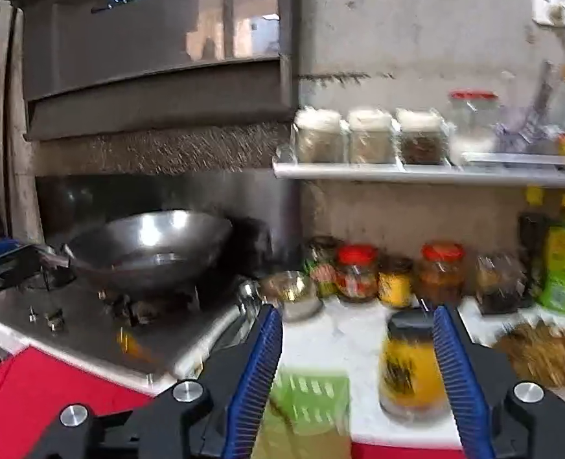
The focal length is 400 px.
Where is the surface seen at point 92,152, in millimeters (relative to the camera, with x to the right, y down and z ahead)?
(-541, -205, 1016)

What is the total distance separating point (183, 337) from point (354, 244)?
38.7 centimetres

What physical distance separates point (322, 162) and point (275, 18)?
30.2 centimetres

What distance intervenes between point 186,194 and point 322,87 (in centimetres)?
40.4

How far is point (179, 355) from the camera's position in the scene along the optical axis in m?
0.63

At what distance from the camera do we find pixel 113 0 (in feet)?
2.62

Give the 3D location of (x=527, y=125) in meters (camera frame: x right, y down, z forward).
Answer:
(0.405, -0.175, 0.562)

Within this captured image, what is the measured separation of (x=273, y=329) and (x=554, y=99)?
666 millimetres

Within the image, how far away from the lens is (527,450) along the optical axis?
0.06 meters

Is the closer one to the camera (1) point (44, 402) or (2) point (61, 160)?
(1) point (44, 402)

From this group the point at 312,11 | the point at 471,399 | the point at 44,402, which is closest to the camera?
the point at 471,399

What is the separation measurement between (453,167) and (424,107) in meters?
0.16

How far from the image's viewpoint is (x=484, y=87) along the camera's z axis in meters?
0.65

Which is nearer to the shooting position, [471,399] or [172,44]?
[471,399]

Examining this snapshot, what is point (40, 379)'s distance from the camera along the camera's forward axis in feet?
1.79

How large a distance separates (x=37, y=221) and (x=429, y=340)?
1.29m

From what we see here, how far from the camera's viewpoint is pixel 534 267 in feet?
2.13

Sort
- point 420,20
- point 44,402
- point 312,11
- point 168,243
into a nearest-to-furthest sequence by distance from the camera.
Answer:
point 44,402 → point 420,20 → point 312,11 → point 168,243

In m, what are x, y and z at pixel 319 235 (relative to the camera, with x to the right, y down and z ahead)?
(0.077, 0.012, 0.846)

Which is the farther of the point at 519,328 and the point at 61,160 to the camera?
the point at 61,160

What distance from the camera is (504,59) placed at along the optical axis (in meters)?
0.61

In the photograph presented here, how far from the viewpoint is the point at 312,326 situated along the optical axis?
721 mm

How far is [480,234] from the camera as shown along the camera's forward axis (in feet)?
2.36
